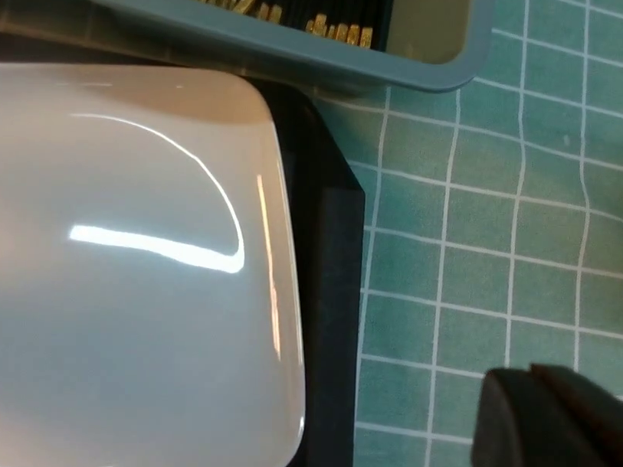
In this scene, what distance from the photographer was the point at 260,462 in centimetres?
37.4

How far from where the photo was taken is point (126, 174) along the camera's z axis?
389mm

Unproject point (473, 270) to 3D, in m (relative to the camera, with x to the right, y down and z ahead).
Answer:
(0.103, 0.024, 0.449)

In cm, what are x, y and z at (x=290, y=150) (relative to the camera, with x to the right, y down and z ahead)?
(-1.3, -5.1, 42.4)

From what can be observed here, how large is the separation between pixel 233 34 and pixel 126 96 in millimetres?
89

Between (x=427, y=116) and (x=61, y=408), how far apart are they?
287 mm

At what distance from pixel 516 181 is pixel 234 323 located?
8.48 inches

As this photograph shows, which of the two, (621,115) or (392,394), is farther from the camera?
(621,115)

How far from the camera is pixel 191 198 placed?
396 millimetres

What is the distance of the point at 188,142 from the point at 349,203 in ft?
0.326

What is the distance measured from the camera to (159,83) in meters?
0.401

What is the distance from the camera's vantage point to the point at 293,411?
1.245ft

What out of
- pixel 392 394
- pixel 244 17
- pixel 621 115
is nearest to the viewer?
pixel 244 17

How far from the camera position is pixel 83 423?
1.171ft

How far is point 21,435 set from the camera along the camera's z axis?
347 mm

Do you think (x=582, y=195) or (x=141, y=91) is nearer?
(x=141, y=91)

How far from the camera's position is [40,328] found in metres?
0.361

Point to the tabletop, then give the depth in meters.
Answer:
(459, 259), 0.448 meters
